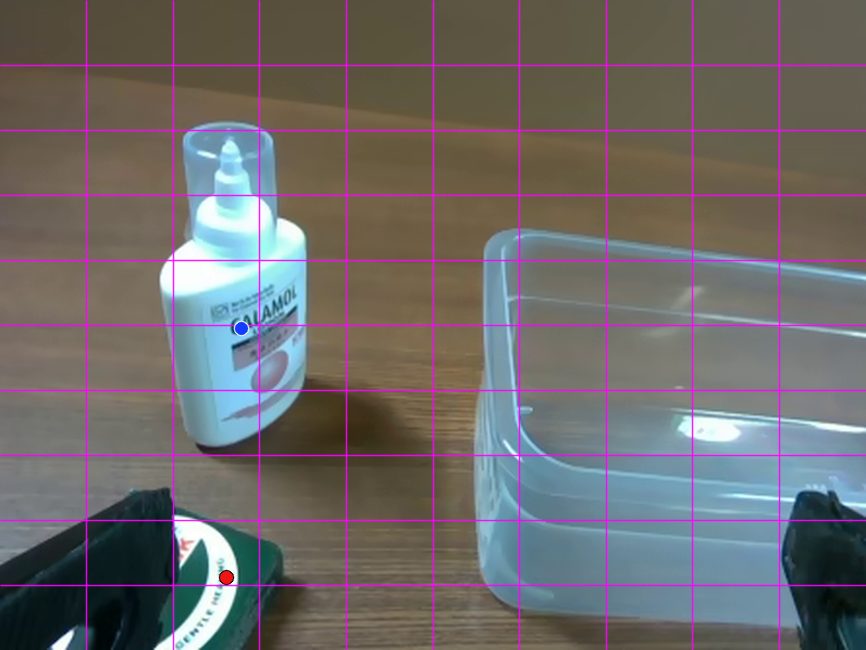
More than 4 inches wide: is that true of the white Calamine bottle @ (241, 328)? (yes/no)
no
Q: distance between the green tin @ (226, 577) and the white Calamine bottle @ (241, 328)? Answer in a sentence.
As the crow flies, the green tin @ (226, 577) to the white Calamine bottle @ (241, 328) is 3.5 inches.
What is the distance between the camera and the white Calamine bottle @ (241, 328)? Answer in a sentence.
The white Calamine bottle @ (241, 328) appears at a camera distance of 9.5 inches.
